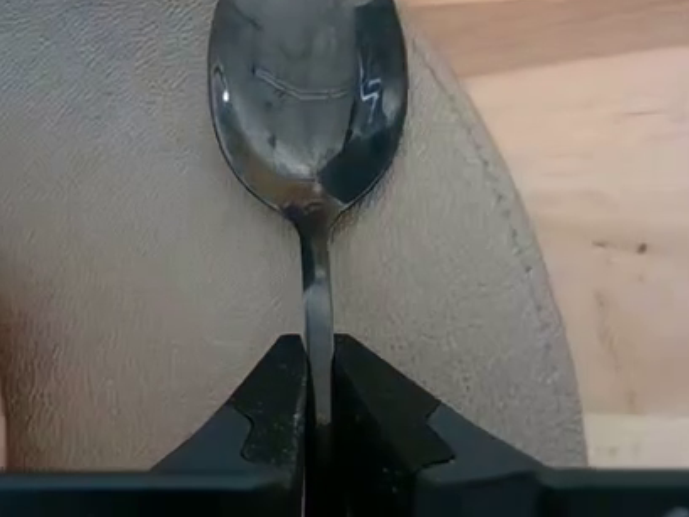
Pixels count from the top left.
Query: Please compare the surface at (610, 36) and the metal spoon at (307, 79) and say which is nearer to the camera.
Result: The metal spoon at (307, 79)
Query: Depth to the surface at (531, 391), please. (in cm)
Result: 12.5 cm
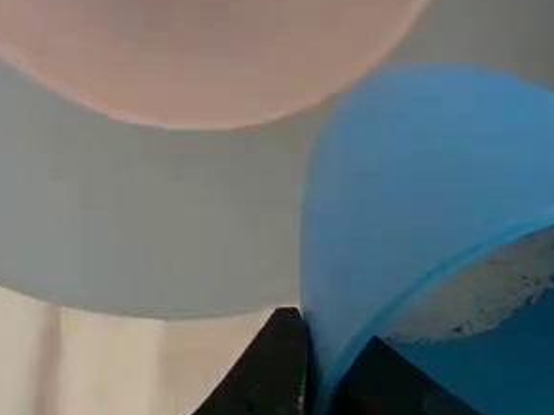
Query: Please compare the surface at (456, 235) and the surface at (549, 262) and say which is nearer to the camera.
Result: The surface at (456, 235)
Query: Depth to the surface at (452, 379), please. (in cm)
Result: 13.5 cm
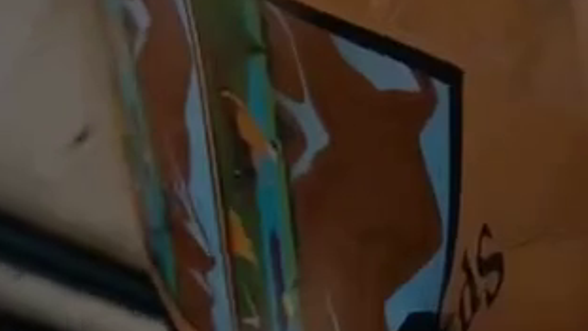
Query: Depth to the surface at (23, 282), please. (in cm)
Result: 36.1 cm
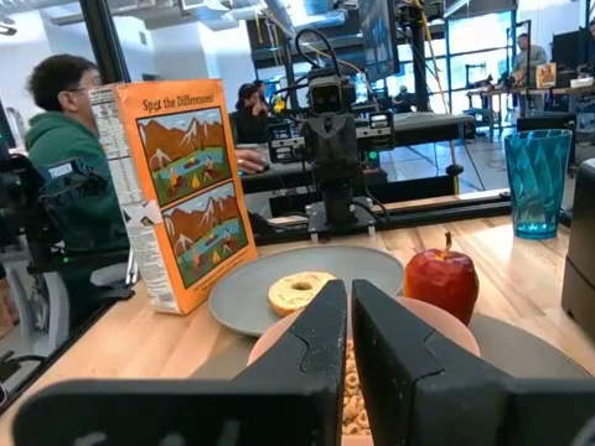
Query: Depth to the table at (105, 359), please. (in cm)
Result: 47.8 cm
